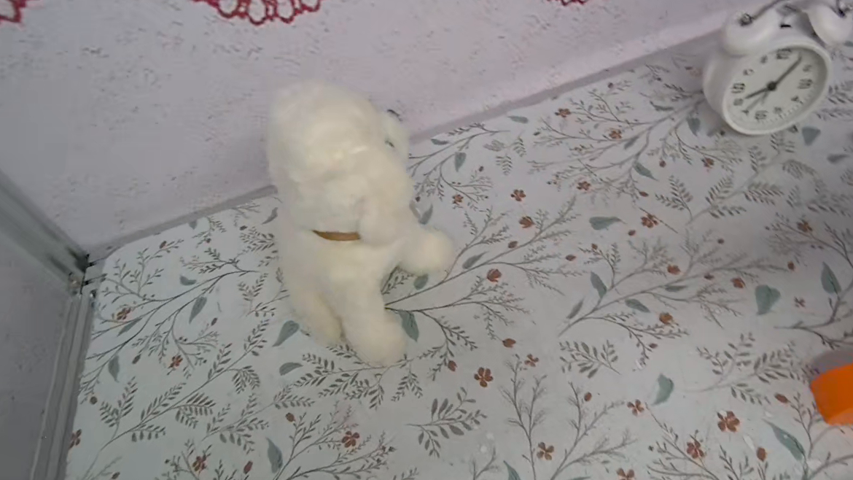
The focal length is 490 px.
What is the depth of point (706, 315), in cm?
43.4
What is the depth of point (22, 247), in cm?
57.2
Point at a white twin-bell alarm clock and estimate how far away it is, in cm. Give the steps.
Location: (767, 76)
Endpoints: (720, 37), (830, 80)
Size in pixels = √((830 − 720)² + (80 − 37)²) = 118 px
Real size ≈ 11.7 cm
Depth = focal length × real size / size in pixels = 490 × 11.7 / 118 = 48.6 cm
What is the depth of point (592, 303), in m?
0.458
